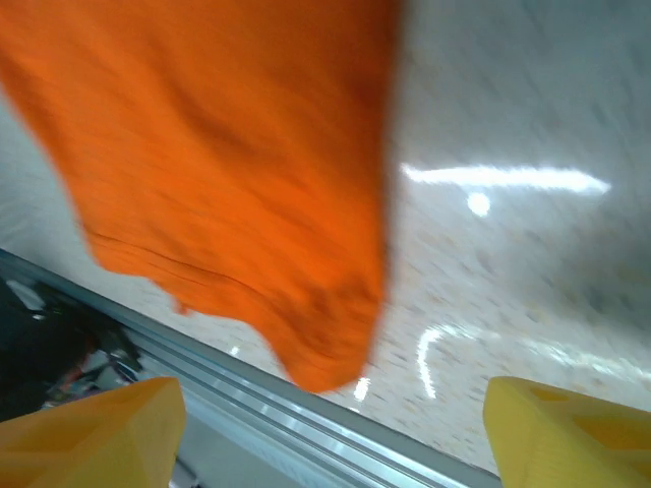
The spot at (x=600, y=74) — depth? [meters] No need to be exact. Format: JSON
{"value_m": 0.07}
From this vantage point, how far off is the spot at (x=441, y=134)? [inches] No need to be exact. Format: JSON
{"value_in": 4}
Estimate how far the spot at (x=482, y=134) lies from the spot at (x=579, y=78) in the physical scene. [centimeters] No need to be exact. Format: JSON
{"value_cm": 2}
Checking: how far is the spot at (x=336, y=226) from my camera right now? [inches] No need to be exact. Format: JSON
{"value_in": 5}
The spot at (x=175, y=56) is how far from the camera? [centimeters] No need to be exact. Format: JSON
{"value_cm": 12}
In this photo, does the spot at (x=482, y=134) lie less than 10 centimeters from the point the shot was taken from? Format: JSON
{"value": true}
